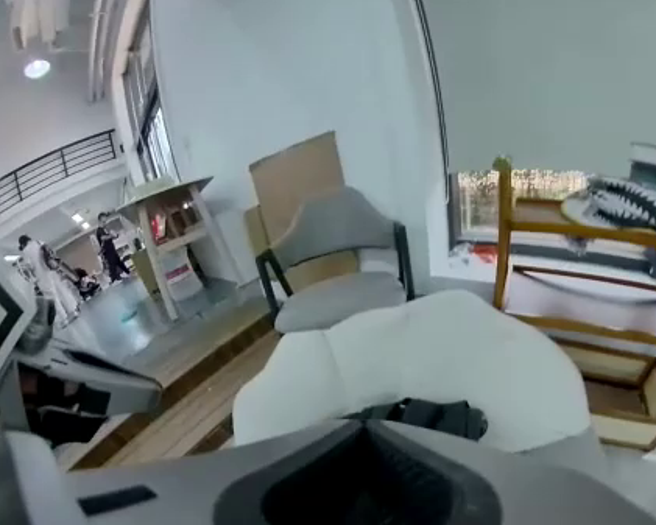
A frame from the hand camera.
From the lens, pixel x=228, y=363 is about 45.8 in away.
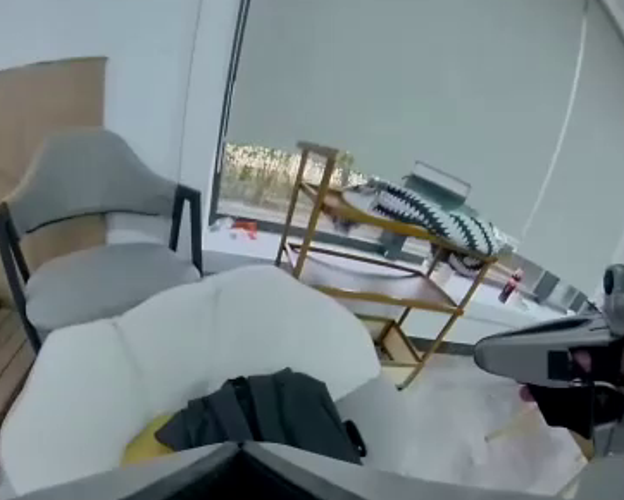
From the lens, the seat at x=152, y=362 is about 17.0 in away.
